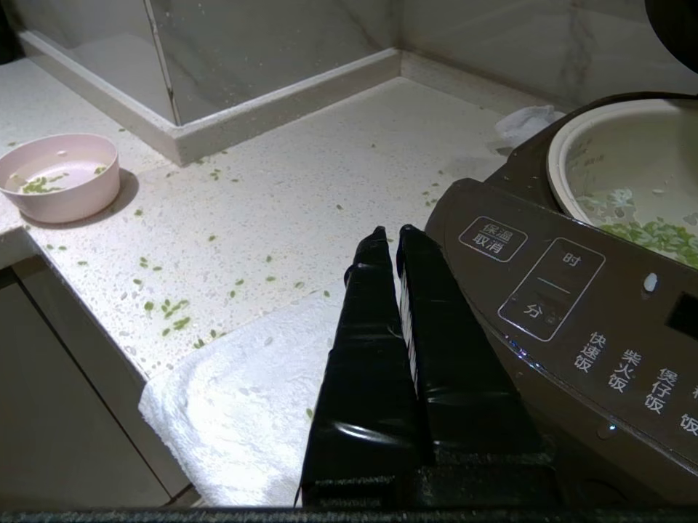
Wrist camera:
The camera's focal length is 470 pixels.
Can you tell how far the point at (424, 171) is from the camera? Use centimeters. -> 57.3
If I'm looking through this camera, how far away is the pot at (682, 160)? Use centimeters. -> 35.4
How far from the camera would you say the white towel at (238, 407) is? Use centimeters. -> 33.8
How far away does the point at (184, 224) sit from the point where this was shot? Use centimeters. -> 49.8
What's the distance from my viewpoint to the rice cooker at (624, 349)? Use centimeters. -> 15.6
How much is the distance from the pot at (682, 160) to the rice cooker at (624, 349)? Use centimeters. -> 27.9
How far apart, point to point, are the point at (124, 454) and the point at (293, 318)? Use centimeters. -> 60.9
